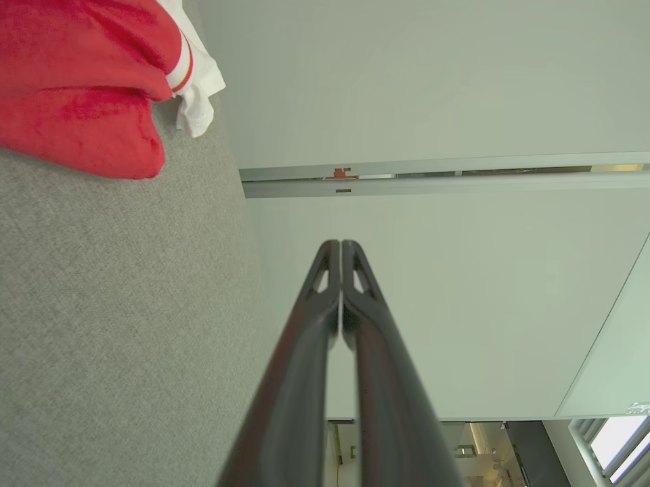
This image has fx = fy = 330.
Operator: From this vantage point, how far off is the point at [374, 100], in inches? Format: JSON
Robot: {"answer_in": 25.0}
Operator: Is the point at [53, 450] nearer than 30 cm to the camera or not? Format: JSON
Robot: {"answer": true}
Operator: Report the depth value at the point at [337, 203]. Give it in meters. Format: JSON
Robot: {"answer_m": 0.770}
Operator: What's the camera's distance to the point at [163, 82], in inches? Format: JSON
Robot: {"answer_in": 7.1}
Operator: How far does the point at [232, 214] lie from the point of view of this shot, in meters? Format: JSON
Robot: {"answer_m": 0.367}
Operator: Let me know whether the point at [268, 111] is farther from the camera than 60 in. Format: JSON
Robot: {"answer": false}
